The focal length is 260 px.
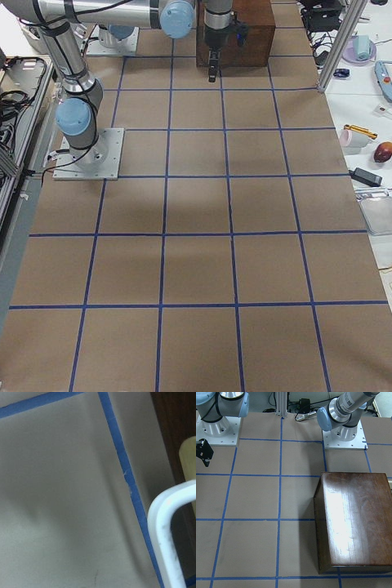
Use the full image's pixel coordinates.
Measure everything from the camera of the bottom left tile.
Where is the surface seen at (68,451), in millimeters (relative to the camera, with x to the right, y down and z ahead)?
(-29, -38, 268)

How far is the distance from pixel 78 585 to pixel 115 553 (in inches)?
2.06

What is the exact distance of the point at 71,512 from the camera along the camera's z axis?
10.71 inches

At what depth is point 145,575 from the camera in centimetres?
29.4

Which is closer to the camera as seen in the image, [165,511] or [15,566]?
[165,511]

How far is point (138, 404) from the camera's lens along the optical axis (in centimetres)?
28.0

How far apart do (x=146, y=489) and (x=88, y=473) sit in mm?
66

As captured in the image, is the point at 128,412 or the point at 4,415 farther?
the point at 128,412

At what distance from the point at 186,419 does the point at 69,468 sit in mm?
131

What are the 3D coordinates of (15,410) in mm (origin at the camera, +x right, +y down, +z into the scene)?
(-79, -76, 254)

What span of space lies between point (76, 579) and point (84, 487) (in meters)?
0.10

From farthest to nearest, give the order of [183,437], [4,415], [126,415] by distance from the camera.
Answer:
[126,415], [4,415], [183,437]

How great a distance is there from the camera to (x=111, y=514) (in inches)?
11.08

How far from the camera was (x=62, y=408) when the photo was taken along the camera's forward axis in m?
0.26

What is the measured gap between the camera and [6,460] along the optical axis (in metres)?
0.26

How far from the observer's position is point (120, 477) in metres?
0.28

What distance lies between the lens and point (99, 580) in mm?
283
